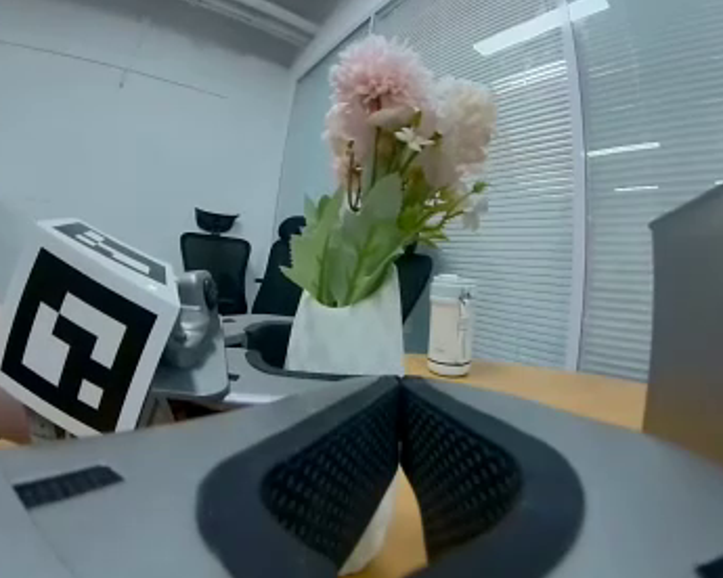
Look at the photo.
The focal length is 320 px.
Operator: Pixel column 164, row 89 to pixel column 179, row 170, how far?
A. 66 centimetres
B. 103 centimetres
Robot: A
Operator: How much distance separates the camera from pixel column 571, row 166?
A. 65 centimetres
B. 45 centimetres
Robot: A
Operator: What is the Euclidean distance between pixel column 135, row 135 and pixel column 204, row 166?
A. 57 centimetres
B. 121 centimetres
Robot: A
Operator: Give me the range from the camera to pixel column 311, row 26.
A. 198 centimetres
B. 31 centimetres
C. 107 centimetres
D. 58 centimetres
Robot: A
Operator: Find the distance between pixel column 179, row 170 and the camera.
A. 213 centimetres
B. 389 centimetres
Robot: A
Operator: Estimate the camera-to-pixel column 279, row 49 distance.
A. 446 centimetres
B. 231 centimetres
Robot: B
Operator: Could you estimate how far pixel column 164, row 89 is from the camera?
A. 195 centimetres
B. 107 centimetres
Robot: A
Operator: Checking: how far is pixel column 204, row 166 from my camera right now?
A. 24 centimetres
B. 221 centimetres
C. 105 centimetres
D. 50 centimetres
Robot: B
